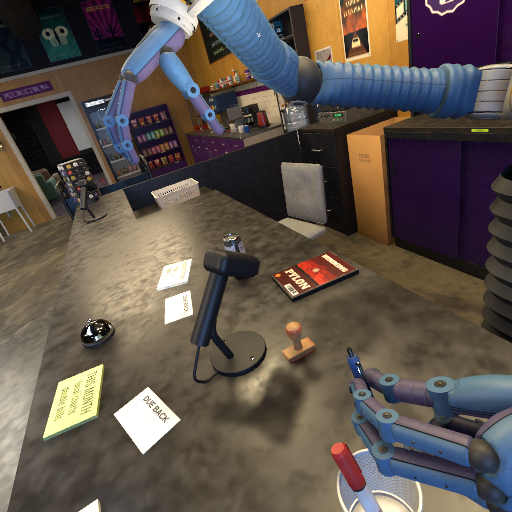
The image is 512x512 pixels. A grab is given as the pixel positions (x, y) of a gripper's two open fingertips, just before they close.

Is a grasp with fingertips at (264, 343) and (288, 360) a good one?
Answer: No

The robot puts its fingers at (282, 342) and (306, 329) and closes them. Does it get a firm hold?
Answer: Yes

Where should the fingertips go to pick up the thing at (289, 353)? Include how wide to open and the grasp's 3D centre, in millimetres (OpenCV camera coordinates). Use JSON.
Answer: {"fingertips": [[285, 341], [303, 331]], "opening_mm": 41, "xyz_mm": [74, 153, 635]}

